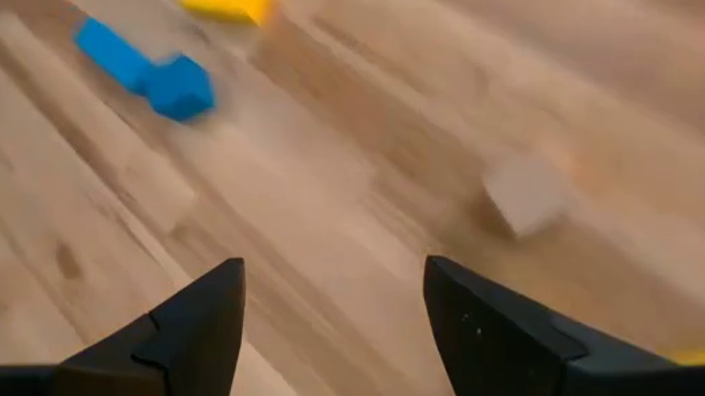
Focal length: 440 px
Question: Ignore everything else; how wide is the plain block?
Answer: 33 mm.

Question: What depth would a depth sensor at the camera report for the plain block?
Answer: 207 mm.

